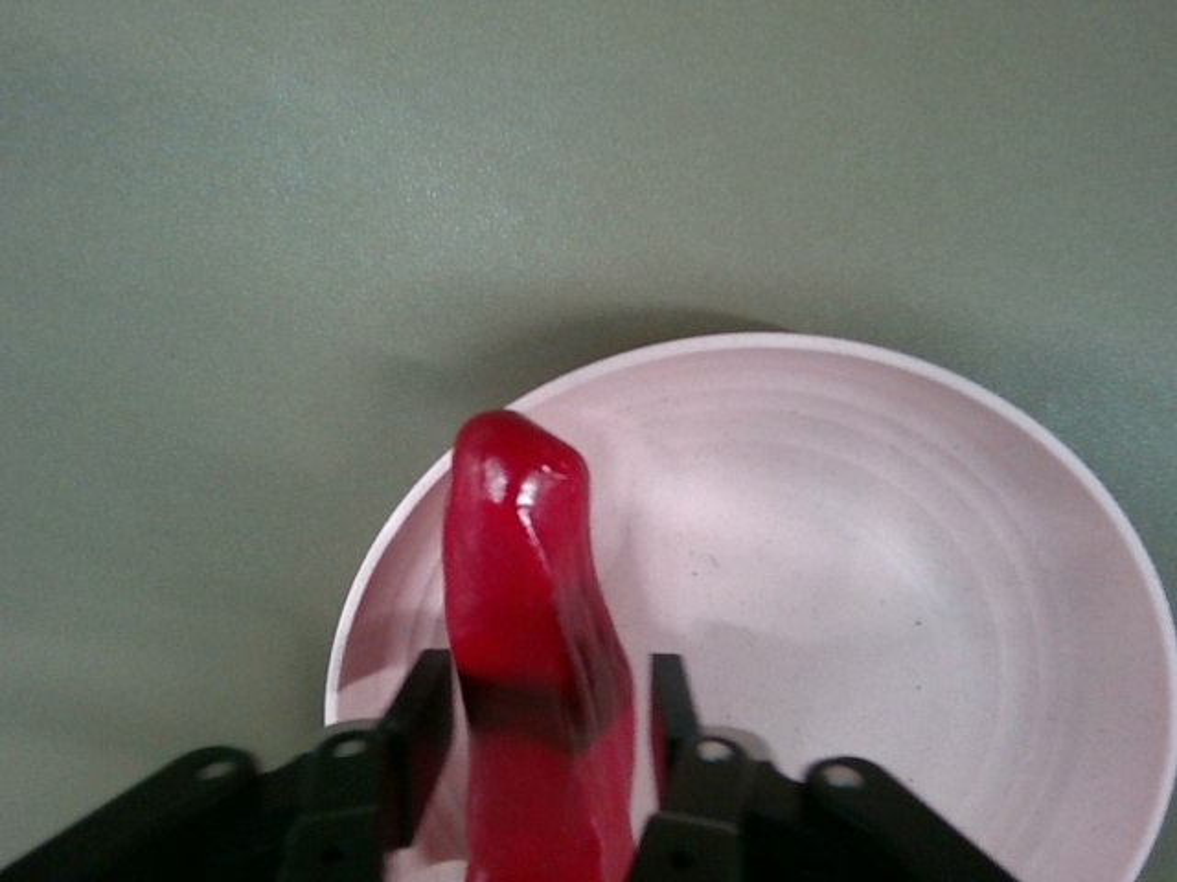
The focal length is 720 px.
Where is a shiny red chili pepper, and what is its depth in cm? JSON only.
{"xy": [541, 662], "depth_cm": 13.5}
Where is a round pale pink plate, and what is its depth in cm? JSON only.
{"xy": [889, 574], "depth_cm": 18.0}
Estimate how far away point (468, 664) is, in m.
0.139
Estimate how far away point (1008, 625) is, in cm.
17.8
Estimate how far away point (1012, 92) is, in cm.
16.2
